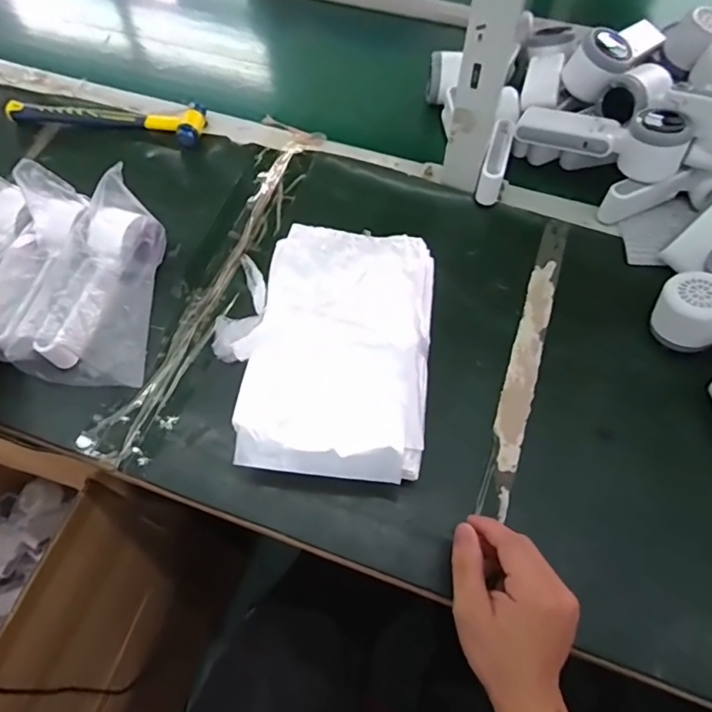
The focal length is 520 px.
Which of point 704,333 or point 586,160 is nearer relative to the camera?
point 704,333

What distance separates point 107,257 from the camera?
48.7 centimetres

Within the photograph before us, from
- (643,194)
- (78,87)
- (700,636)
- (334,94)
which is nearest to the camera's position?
(700,636)

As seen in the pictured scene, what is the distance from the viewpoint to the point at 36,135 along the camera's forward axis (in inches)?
25.44

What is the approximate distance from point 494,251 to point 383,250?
13.2cm

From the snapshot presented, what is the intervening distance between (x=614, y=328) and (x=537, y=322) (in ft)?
0.247

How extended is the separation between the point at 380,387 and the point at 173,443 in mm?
188

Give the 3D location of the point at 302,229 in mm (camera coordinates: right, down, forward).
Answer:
(-53, -125, 515)

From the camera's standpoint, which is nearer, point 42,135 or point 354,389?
point 354,389

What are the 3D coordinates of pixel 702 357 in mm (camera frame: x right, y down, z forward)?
(327, 1, 492)

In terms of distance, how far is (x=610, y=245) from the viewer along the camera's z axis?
551mm

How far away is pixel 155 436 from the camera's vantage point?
458 mm

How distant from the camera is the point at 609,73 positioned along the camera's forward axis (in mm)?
559

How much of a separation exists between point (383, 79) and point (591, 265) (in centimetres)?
131.8

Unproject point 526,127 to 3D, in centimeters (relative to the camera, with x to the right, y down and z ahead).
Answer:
(18.5, -24.8, 56.4)

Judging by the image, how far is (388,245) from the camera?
499 millimetres

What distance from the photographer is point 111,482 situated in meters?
0.557

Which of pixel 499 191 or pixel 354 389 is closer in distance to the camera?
pixel 354 389

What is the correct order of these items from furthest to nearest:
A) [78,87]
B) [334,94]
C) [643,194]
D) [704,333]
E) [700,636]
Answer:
1. [334,94]
2. [78,87]
3. [643,194]
4. [704,333]
5. [700,636]

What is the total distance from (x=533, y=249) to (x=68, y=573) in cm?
59.0

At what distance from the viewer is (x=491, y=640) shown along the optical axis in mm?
348

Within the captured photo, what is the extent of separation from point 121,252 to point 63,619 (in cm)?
39.2

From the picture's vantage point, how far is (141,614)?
0.672 meters
